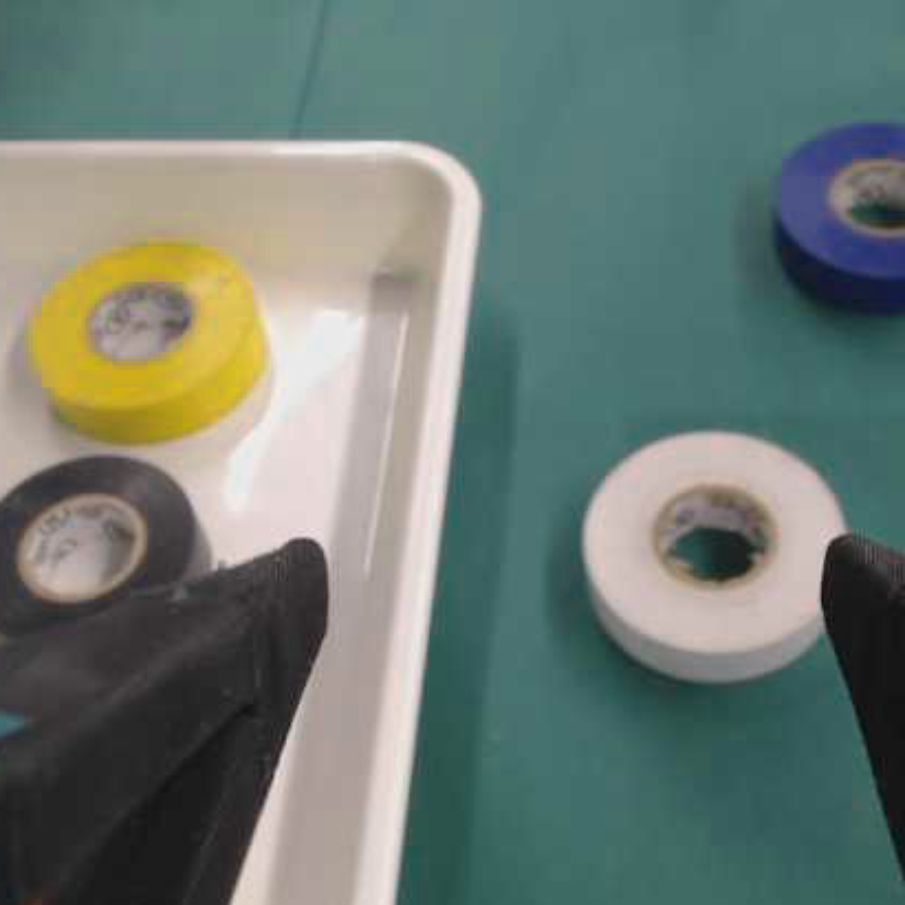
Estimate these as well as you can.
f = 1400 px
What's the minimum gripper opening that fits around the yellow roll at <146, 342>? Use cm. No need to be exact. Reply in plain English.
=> The physical width of the yellow roll at <146, 342> comes out to 7 cm.
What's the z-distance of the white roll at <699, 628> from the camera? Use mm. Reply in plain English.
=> Seen from the camera, the white roll at <699, 628> lies at a depth of 391 mm.
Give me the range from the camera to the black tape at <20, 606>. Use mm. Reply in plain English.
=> The camera sees the black tape at <20, 606> at a depth of 399 mm.
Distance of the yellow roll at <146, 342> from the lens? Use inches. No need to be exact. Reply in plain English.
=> In this image, the depth of the yellow roll at <146, 342> is roughly 18 in.
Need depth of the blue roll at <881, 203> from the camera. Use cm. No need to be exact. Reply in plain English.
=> The camera sees the blue roll at <881, 203> at a depth of 50 cm.
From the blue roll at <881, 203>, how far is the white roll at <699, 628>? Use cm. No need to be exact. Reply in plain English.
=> The segment joining the blue roll at <881, 203> and the white roll at <699, 628> has a length of 19 cm.
